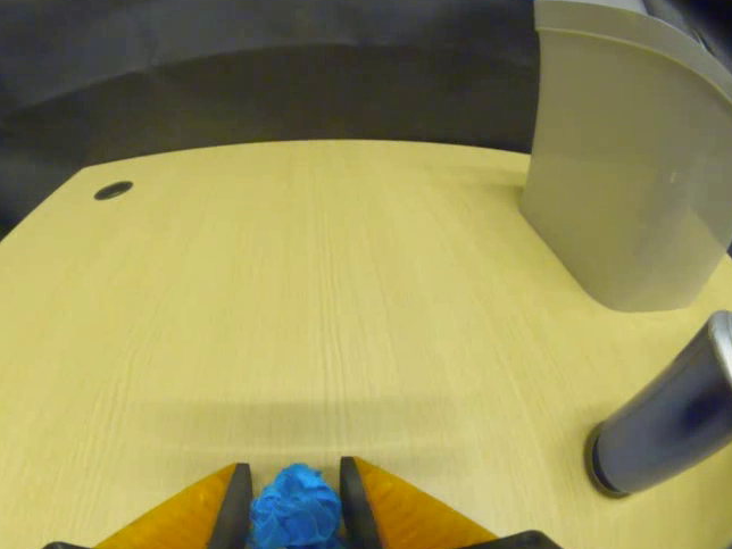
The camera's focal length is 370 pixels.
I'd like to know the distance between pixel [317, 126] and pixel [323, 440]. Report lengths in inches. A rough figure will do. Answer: 21 in.
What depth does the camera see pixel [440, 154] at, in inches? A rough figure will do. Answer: 20 in.
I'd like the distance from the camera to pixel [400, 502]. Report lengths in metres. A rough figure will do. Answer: 0.10 m.
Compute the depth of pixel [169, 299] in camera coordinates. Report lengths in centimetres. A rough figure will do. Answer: 24 cm.
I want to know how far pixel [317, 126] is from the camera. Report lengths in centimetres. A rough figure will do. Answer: 54 cm.
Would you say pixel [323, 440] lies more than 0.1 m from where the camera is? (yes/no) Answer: Yes.
